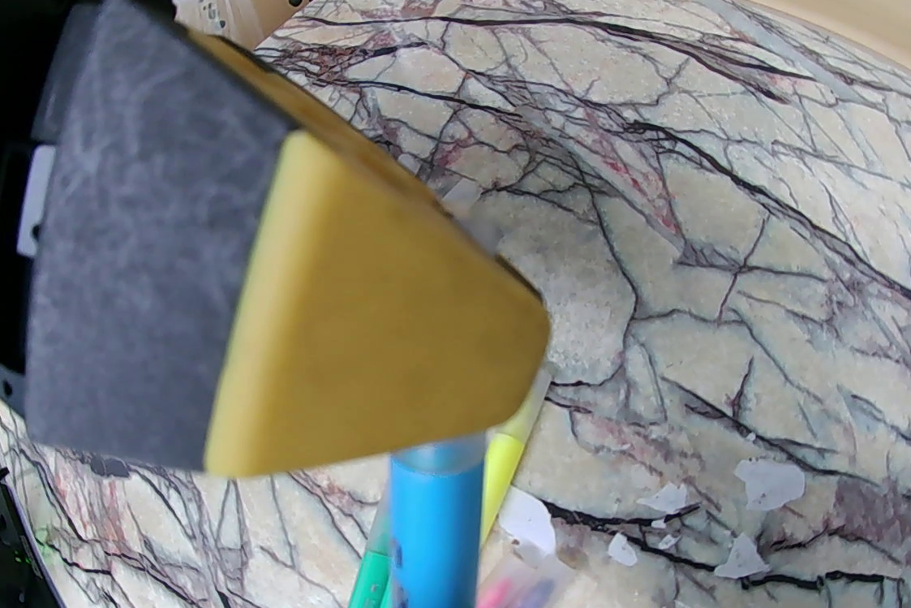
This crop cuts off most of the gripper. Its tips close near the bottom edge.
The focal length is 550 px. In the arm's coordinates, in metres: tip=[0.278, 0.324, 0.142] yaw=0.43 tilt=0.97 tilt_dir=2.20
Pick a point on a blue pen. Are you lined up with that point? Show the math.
Blue pen: pixel (438, 532)
Where the gripper would land if lowered straight down: (447, 597)
Error right in the image ≈ 0.005 m
Error up in the image ≈ 0.011 m
Image right, in the arm's axes = (cos(yaw), sin(yaw)) = (cos(0.43), sin(0.43)) = (0.909, 0.417)
Image up, in the arm's axes = (-sin(yaw), cos(yaw)) = (-0.417, 0.909)
Move = error right × image right + error up × image up = 0.005 × (0.909, 0.417) + 0.011 × (-0.417, 0.909) = (0.000, 0.012) m
New position = tip + move = (0.278, 0.324) + (0.000, 0.012) = (0.278, 0.336) m
Distance to move = √(0.000² + 0.012²) = 0.012 m
Lined up (within 0.02 m)? 0.012 < 0.02, so yes
